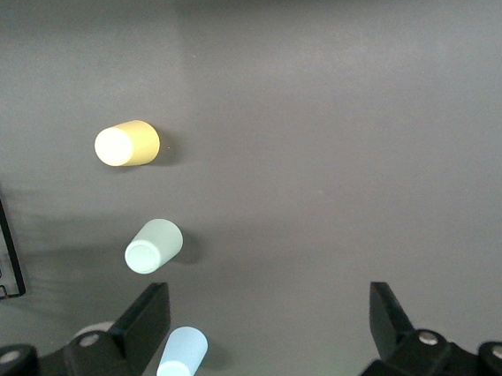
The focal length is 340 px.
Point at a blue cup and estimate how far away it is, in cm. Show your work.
Location: (181, 356)
Edge pixels: (163, 351), (199, 363)
Size in pixels = √((199 − 163)² + (363 − 351)²) = 38 px
Physical size ≈ 6.8 cm
Depth = focal length × physical size ÷ size in pixels = 340 × 6.8 ÷ 38 = 60.8 cm
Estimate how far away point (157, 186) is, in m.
0.596
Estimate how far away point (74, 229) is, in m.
0.609
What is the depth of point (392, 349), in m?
0.116
